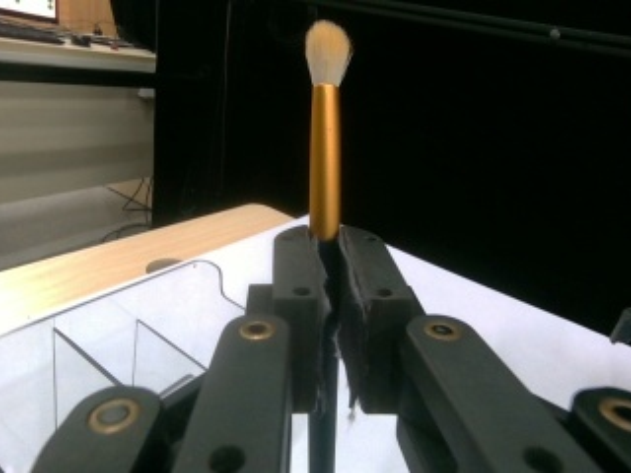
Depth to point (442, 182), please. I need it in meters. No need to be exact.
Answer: Depth: 1.20m.
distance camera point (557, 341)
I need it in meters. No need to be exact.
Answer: Roughly 0.45m from the viewpoint.
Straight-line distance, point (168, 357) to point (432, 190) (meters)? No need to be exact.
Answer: Estimated: 1.11m.
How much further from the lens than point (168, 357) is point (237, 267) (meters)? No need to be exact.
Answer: Roughly 0.24m.
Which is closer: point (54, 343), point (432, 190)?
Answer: That's point (54, 343).
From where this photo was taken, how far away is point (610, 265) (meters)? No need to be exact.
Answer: I'd estimate 1.03m.
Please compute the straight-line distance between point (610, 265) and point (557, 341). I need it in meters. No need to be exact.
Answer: Somewhere around 0.73m.
